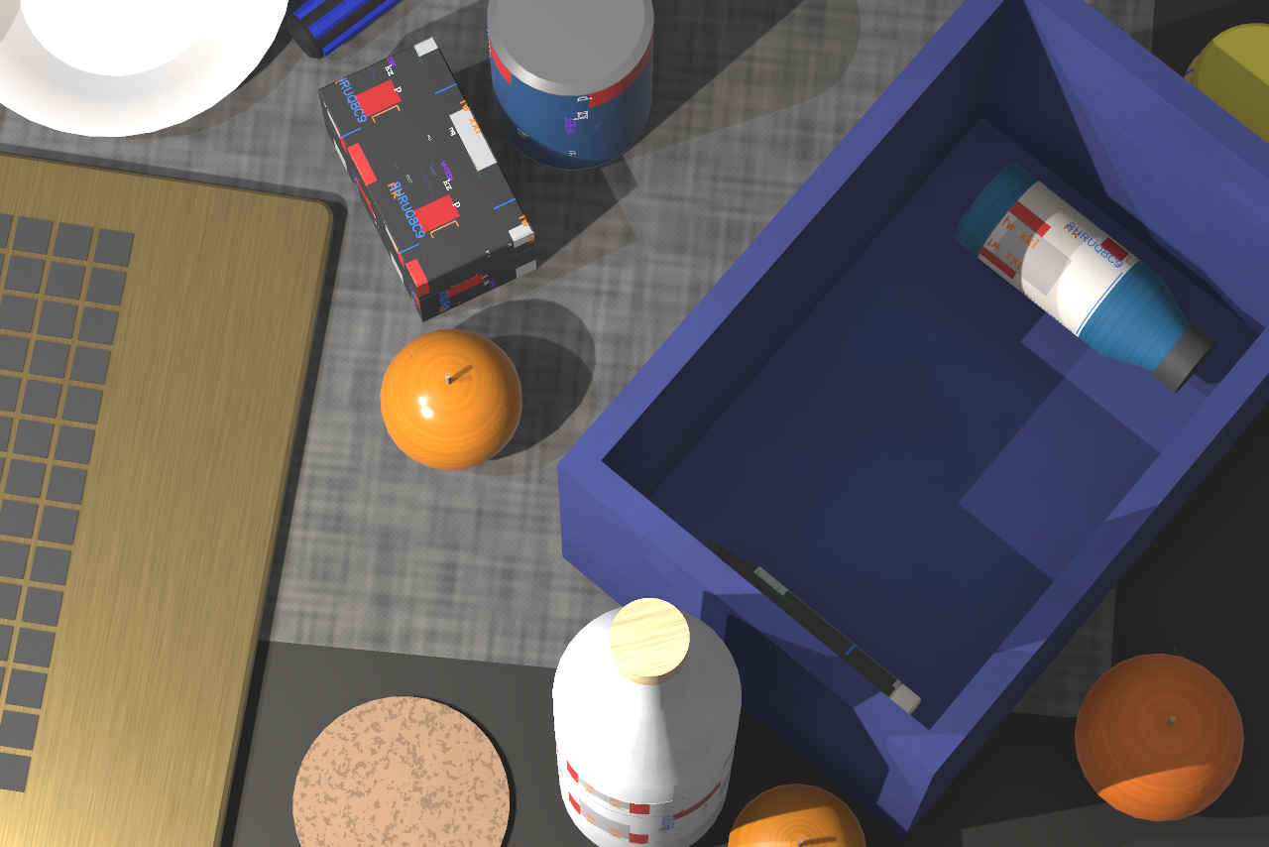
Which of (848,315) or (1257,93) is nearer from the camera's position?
(1257,93)

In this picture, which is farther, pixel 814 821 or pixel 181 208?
pixel 181 208

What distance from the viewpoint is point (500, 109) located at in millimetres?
1782

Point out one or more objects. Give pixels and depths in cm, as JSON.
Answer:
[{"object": "bottle", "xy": [1082, 277], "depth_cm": 174.5}, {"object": "can", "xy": [571, 76], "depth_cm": 170.1}]

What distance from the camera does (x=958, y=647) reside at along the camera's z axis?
1.745 m

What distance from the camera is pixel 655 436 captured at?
1.666 m

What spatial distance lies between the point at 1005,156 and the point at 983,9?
169 mm

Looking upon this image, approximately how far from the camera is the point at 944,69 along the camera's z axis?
5.388 feet

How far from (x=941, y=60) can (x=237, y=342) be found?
1.174ft

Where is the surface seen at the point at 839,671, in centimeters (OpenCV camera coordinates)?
(8.3, 10.1, 157.2)

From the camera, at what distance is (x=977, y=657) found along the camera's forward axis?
5.722ft

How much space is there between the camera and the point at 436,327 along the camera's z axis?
178.6cm

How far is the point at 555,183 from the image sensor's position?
180.4 cm

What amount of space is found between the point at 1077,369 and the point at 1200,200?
0.116 meters

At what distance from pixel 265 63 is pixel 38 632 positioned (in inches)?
11.47

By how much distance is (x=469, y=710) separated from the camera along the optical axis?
1.740 metres

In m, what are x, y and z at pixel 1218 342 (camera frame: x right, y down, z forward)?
(0.269, -0.037, 1.783)
